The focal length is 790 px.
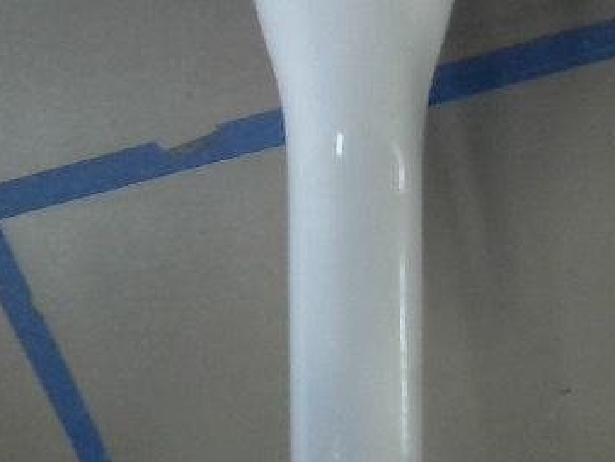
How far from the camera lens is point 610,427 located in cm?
26.0

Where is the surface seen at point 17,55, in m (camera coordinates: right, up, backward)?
(-0.072, 0.044, -0.197)

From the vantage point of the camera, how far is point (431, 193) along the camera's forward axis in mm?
220

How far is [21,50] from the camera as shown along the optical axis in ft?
0.643

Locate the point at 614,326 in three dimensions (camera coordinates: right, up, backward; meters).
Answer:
(0.094, -0.029, -0.243)

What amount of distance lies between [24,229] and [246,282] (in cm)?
6.3

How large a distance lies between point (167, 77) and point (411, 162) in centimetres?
9.3

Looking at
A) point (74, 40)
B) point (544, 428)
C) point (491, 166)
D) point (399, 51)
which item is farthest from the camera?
point (544, 428)

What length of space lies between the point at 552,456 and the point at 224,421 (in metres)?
0.111

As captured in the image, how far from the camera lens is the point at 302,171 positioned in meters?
0.130

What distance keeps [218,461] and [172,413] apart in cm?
2.4

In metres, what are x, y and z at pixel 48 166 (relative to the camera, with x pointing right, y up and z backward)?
(-0.069, 0.017, -0.210)

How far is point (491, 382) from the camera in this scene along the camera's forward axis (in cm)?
25.0

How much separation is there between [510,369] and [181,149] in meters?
0.123

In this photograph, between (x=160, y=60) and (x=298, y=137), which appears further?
(x=160, y=60)

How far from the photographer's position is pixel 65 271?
224mm

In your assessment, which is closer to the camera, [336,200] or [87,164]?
[336,200]

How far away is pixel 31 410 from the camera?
0.803 feet

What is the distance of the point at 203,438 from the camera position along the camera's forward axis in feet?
0.831

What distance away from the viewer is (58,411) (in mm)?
246

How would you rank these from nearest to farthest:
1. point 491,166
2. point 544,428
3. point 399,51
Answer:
point 399,51
point 491,166
point 544,428

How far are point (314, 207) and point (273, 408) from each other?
0.445 ft

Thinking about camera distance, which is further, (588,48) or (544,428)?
(544,428)
